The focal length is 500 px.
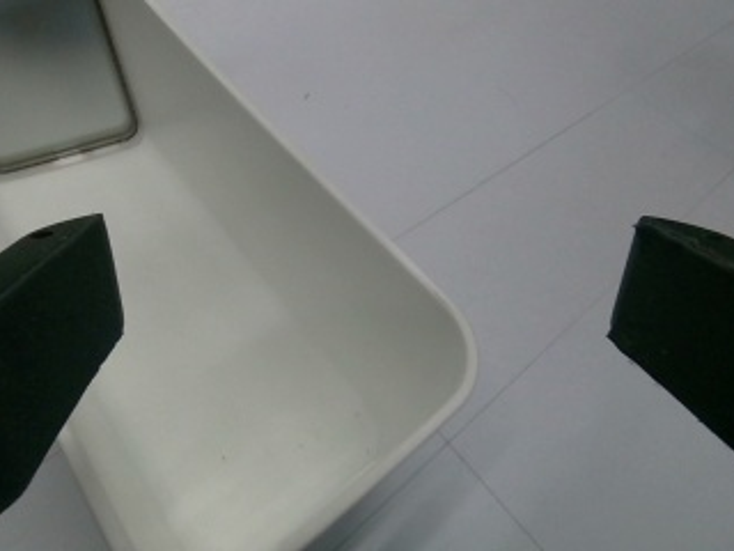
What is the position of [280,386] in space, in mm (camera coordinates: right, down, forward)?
(-37, 48, 213)

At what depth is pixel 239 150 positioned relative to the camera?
0.192 m

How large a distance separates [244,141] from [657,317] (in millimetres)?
149

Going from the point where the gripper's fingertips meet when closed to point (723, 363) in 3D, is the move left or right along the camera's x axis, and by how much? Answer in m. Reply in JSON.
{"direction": "right", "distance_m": 0.054}

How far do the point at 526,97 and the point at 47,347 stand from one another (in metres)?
0.361

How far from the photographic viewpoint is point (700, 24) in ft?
1.534

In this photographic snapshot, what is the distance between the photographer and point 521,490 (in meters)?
0.211

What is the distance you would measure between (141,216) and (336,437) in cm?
14.5

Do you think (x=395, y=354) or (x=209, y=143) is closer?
(x=395, y=354)

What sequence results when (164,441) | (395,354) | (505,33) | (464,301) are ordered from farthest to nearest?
1. (505,33)
2. (464,301)
3. (164,441)
4. (395,354)

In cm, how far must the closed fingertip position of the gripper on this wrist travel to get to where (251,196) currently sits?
11.4

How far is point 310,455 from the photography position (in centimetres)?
20.0

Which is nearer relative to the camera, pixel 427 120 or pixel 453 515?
pixel 453 515

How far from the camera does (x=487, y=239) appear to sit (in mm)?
282

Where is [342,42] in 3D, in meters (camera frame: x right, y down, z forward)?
(-0.018, -0.169, 0.360)

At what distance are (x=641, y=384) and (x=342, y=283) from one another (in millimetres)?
167

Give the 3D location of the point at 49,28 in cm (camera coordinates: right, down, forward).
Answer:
(-15.0, -11.7, 22.5)

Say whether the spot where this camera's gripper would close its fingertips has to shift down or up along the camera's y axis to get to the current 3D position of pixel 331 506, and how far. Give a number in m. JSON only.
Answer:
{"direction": "down", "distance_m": 0.055}

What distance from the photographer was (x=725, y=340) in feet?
0.243

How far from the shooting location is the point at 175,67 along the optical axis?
0.657 feet

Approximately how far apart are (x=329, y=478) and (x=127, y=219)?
6.24 inches

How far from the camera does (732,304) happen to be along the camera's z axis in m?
0.072

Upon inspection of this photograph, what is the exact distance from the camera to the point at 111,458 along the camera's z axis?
0.612 ft

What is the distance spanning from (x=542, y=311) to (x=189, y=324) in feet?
0.576

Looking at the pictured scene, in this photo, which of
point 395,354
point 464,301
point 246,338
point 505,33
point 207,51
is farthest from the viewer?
point 505,33

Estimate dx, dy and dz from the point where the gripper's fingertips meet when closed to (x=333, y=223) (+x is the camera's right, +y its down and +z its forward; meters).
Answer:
(-0.009, -0.013, 0.057)

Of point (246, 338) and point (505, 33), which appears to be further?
point (505, 33)
